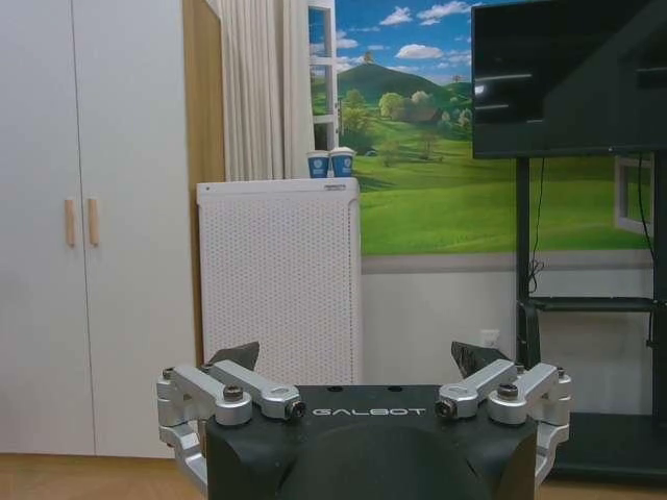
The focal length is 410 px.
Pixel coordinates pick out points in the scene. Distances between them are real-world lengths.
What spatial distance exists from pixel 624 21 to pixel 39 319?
2.333 m

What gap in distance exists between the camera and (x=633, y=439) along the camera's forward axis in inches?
59.24

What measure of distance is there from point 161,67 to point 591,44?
1502mm

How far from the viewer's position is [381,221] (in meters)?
1.809

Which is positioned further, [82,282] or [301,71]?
[301,71]

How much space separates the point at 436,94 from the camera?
5.743ft

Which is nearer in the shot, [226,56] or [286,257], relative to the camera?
[286,257]

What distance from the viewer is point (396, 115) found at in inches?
69.88

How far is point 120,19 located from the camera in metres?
1.387

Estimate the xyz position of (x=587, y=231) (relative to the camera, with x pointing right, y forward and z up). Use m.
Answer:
(1.058, 1.712, 0.105)

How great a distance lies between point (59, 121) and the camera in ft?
4.679

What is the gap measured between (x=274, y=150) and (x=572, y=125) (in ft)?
3.718

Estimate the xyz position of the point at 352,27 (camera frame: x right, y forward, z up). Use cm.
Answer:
(7.8, 177.6, 99.8)

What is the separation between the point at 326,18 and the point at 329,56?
0.549 ft

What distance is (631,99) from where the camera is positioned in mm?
1437

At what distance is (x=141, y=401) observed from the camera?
1465mm

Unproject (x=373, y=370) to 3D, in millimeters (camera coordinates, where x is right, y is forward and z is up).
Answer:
(175, 1855, -512)

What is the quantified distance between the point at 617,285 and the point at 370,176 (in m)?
1.138

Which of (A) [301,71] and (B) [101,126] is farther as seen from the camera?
(A) [301,71]

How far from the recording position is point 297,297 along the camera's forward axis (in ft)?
4.553

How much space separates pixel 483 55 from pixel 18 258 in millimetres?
1837
